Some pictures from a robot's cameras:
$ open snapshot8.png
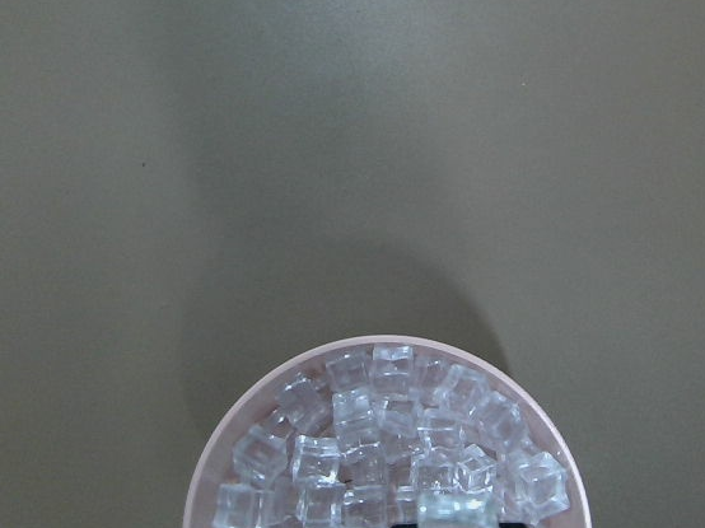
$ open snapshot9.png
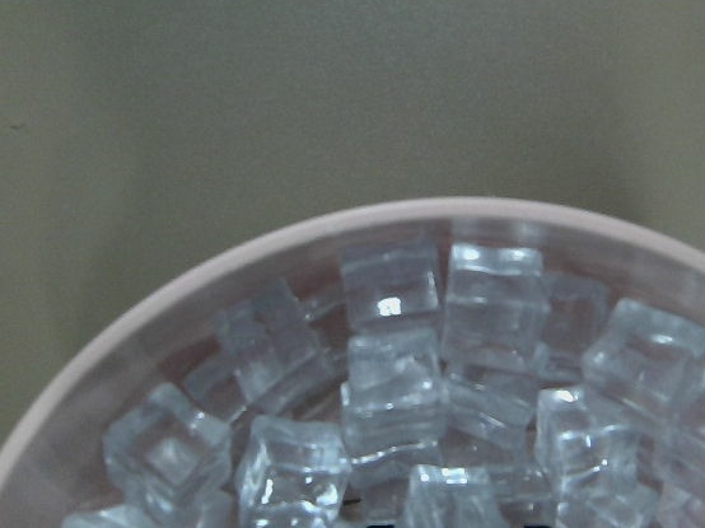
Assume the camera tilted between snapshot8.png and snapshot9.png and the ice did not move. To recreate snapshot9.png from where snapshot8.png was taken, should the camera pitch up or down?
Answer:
down
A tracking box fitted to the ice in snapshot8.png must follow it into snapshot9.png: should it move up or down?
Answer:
up
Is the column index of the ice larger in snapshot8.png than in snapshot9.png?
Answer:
no
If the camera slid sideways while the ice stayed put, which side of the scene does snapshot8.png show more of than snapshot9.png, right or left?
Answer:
right
